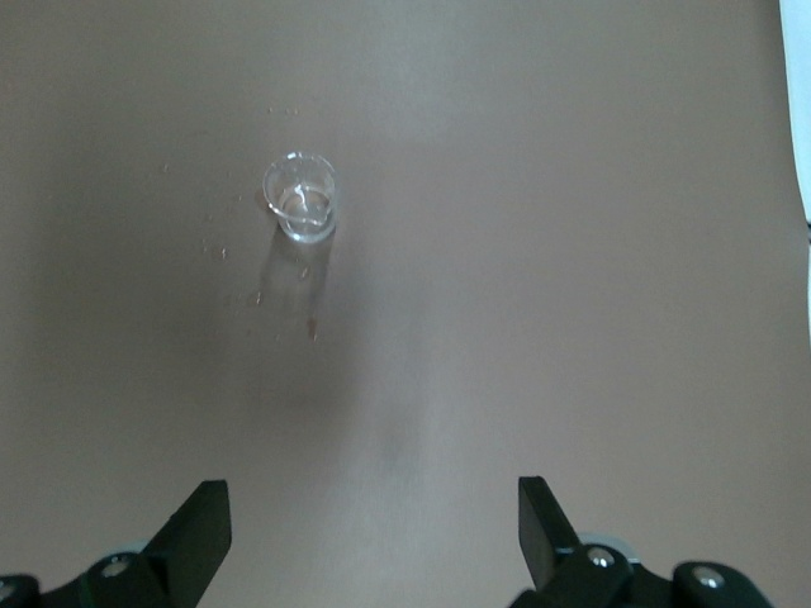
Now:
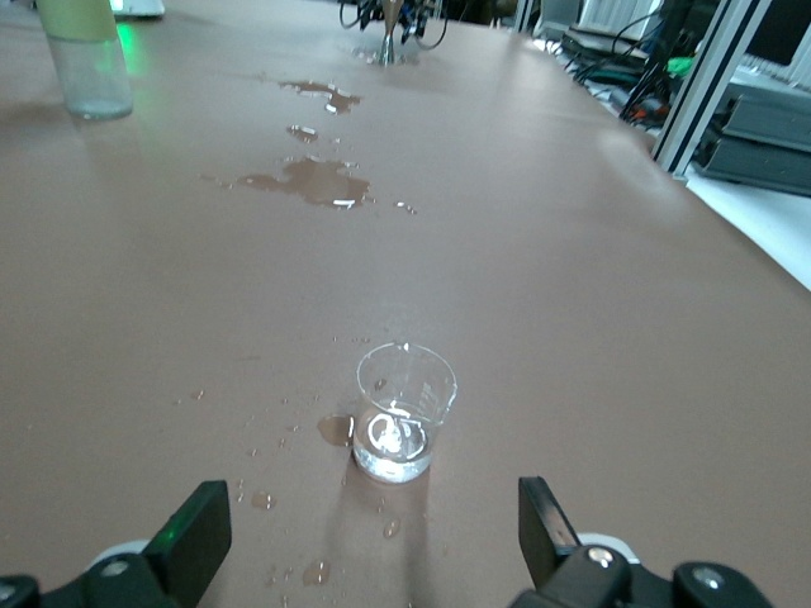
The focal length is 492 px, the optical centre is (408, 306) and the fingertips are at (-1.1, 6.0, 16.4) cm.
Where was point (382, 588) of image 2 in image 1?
[294, 309]
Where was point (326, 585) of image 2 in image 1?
[260, 306]
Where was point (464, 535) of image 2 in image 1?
[351, 279]
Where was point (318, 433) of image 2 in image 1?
[255, 202]
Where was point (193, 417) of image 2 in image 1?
[163, 188]
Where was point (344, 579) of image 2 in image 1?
[271, 303]
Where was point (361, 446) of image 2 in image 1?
[282, 217]
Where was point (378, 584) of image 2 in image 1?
[292, 307]
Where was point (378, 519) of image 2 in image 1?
[295, 267]
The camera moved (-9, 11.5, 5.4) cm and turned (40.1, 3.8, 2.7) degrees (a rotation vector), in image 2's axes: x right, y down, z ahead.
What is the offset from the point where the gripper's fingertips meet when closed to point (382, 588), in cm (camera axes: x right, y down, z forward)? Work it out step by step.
Match in image 1: (294, 309)
Lens distortion: small
Corrected for the turn = (294, 309) rotated by (-40.1, -3.8, -2.7) degrees = (225, 740)
Shift in x = 225 − 382 = -157 px
Pixels from centre = 225 − 408 = -183 px
Depth = (focal length × move right − pixels from centre × move ahead) / shift = (492 × (-9) − (-183) × 5.4) / (-157) = (-4428 − (-988.2)) / (-157) = -3439.8 / (-157) = 21.9 cm
Right of the camera ≈ -1.2 cm
Down from the camera ≈ 12.7 cm
From the fingertips = (right, down, depth) − fingertips = (-1.2, 12.7, 21.9) − (-1.1, 6.0, 16.4) = (-0.1, 6.7, 5.5) cm
Would the fingertips close on that exact spot? no
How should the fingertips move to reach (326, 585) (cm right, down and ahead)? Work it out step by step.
Match in image 1: (260, 306)
Lens distortion: small
Corrected for the turn = (260, 306) rotated by (-40.1, -3.8, -2.7) degrees = (179, 739)
Shift in y = 739 − 585 = 154 px
Pixels from centre = 739 − 306 = 433 px
Depth = (focal length × move down − pixels from centre × move ahead) / shift = (492 × 11.5 − 433 × 5.4) / 154 = (5658 − 2338.2) / 154 = 3319.8 / 154 = 21.6 cm
Right of the camera ≈ -3.6 cm
Down from the camera ≈ 12.4 cm
From the fingertips = (right, down, depth) − fingertips = (-3.6, 12.4, 21.6) − (-1.1, 6.0, 16.4) = (-2.5, 6.4, 5.2) cm
Would the fingertips close on that exact spot? no
